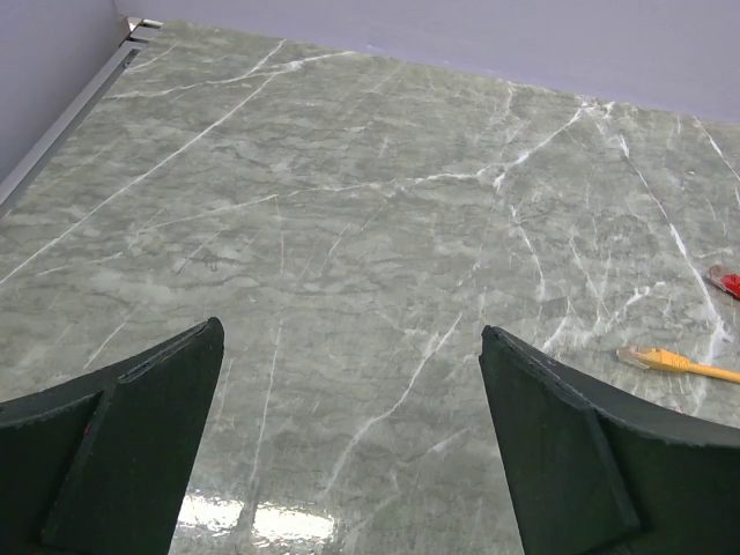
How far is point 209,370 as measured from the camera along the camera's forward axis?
0.453 feet

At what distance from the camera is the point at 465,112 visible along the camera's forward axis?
40.5 centimetres

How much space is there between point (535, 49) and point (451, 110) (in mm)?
108

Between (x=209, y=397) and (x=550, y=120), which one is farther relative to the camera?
(x=550, y=120)

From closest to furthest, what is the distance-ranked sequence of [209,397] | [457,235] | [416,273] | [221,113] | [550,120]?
[209,397] → [416,273] → [457,235] → [221,113] → [550,120]

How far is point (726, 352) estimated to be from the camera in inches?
11.33

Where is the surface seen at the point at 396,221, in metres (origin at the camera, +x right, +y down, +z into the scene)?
(0.019, -0.041, 0.318)

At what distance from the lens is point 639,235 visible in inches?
13.42

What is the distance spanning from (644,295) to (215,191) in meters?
0.304

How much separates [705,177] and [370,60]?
0.322 metres

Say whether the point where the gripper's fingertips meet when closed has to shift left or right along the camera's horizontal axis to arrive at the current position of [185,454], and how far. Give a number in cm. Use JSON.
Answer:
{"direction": "left", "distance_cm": 4.3}

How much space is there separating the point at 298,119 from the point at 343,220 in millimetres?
115

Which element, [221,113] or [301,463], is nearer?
[301,463]

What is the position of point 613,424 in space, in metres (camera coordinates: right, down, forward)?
(0.040, 0.024, 0.073)

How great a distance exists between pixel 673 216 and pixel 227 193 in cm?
34.5

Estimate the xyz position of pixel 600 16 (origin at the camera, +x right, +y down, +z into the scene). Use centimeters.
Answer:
(20.6, -23.3, 39.6)

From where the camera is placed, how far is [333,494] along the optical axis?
0.212 m

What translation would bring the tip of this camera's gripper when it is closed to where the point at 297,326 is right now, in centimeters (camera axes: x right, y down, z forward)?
(-3.5, 0.9, 11.2)

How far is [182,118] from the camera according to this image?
0.354 metres

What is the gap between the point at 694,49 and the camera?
40.8 centimetres

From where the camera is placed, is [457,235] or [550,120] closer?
[457,235]

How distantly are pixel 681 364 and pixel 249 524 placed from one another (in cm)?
25.4

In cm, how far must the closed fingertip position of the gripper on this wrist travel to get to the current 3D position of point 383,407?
10.4

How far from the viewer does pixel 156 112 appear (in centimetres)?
35.4

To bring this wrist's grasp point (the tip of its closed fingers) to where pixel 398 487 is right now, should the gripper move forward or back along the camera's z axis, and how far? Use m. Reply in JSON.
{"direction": "forward", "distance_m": 0.069}

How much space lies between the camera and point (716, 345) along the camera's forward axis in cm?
29.1

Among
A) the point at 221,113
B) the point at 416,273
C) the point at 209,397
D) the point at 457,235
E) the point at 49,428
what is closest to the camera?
the point at 49,428
